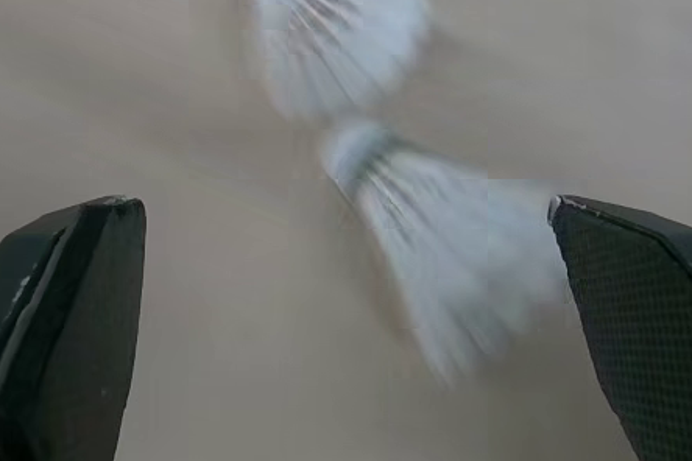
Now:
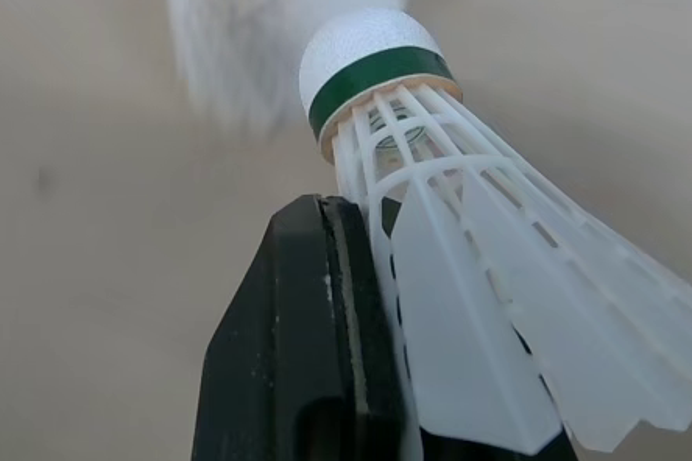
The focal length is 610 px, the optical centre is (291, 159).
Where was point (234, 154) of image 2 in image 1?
[282, 142]
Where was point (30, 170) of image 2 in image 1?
[154, 134]
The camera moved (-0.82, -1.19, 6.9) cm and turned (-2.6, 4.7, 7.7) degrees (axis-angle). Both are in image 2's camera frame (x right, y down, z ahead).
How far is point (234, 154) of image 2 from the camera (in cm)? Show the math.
Same point in image 1: (282, 142)
Lens distortion: small
Without the rotation = (282, 142) rotated by (2.6, -4.7, -7.7) degrees = (228, 119)
Parallax in y = 119 - 154 = -35 px
Pixels from centre = 119 - 159 = -40 px
Depth = (focal length · move down - pixels from centre · move ahead) / parallax = (610 · (-1.19) - (-40) · 6.9) / (-35) = (-725.9 - (-276)) / (-35) = -449.9 / (-35) = 12.9 cm
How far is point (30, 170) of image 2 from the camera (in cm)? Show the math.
Same point in image 1: (154, 134)
Lens distortion: small
Without the rotation = (154, 134) rotated by (2.6, -4.7, -7.7) degrees = (96, 128)
Parallax in x = 96 - 30 = 66 px
Pixels from centre = 96 - 291 = -195 px
Depth = (focal length · move right - pixels from centre · move ahead) / parallax = (610 · (-0.82) - (-195) · 6.9) / 66 = (-500.2 - (-1345.5)) / 66 = 845.3 / 66 = 12.8 cm
